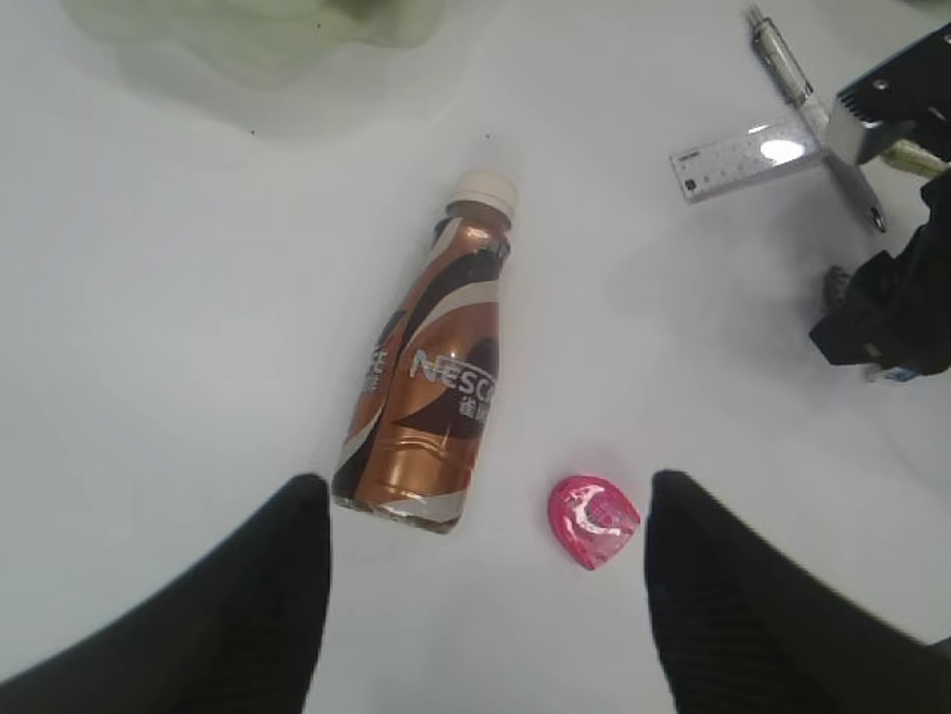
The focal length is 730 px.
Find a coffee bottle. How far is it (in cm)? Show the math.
Location: (433, 394)
Edges: (390, 519), (489, 173)
Size in the image = √((489 - 390)² + (519 - 173)²) = 360 px
Real size ≈ 16.2 cm
Distance = focal length · real size / size in the image = 730 · 16.2 / 360 = 32.9 cm
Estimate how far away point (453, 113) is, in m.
0.385
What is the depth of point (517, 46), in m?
0.397
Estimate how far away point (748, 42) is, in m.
0.422
